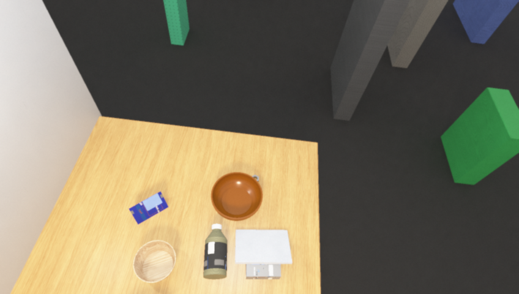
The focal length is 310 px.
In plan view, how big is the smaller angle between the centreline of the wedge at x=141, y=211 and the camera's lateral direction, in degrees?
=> 36
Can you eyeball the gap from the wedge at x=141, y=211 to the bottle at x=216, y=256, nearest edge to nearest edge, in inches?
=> 6
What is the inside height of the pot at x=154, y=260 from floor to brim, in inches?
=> 2
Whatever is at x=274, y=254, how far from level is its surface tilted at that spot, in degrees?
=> 22
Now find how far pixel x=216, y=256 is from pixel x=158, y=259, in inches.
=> 7
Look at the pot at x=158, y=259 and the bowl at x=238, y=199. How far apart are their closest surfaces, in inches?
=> 6
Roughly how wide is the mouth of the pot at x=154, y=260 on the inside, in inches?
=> 4
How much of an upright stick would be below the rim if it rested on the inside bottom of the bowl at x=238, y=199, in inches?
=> 2
